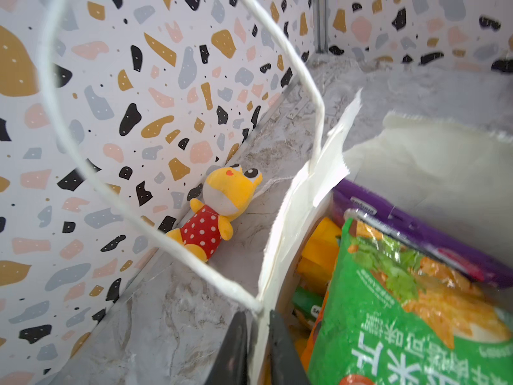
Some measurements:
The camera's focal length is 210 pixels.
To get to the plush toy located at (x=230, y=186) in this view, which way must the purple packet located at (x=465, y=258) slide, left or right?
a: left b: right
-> a: left
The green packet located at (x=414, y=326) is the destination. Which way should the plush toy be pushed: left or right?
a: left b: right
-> b: right
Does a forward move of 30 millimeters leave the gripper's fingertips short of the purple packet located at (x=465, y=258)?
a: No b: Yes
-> b: Yes
